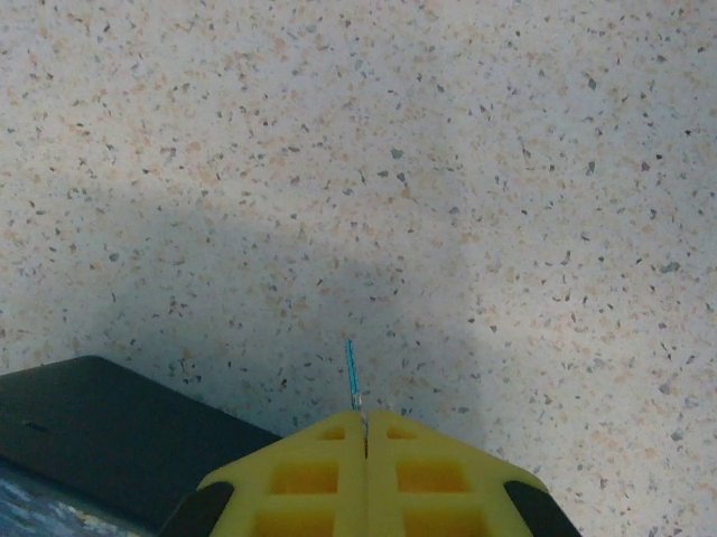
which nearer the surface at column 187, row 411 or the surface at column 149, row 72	The surface at column 187, row 411
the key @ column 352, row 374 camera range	6.0 inches
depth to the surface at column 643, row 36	6.4 inches
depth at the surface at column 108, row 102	6.3 inches
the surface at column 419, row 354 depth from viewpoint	6.2 inches
